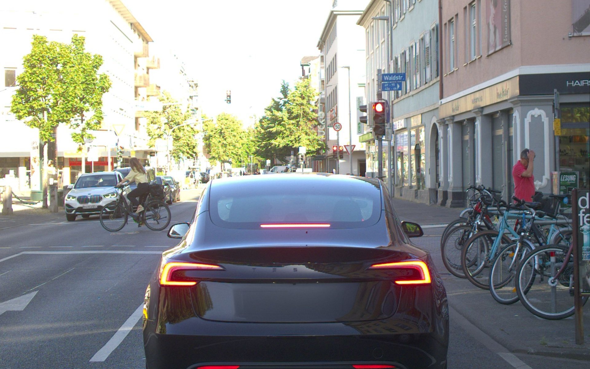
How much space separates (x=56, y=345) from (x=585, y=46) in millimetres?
20667

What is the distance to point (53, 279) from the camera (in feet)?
48.2

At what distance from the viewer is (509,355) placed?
8.59 metres

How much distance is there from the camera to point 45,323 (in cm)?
1025

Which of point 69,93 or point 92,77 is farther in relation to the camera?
point 92,77

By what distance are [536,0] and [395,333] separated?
2281 centimetres

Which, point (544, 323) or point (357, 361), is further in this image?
point (544, 323)

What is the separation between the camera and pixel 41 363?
821 cm

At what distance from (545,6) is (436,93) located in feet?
53.4

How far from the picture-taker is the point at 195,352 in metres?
5.73

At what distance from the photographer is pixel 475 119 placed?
35147 mm

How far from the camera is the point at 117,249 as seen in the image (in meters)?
19.5

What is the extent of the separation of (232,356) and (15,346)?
393 centimetres

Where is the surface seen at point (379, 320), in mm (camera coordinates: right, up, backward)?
(462, -746, -5645)

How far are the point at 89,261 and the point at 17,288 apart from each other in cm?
370

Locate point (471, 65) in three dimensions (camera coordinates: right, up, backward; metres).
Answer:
(6.02, 3.86, -35.56)

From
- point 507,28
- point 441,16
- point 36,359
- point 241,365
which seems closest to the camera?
point 241,365

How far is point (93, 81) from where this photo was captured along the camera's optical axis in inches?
2049

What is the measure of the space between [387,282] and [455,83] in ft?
110

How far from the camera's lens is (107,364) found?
8.21m

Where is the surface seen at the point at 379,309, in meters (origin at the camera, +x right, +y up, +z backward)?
(0.46, -0.68, -5.64)

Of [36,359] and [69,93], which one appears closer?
[36,359]

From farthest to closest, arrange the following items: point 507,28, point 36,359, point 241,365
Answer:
point 507,28 → point 36,359 → point 241,365
